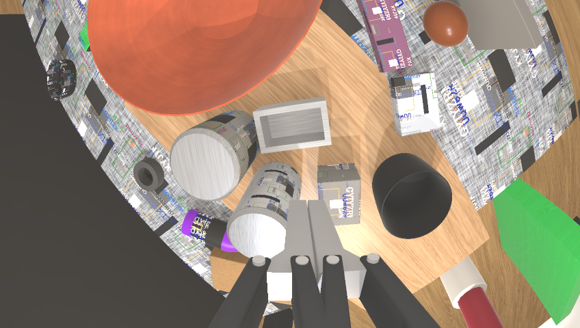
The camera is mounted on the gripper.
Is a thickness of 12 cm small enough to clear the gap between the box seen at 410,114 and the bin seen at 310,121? No
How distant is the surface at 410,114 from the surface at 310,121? 12 cm
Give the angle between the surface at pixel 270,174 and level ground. 90°
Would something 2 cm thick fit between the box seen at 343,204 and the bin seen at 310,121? Yes
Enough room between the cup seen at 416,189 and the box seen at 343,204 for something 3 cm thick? No
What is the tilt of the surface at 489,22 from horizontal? 90°
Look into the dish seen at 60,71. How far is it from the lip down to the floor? 3 cm
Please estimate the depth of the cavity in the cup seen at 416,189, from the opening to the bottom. 7 cm
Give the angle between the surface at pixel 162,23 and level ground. 49°
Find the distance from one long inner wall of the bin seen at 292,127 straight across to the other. 4 cm
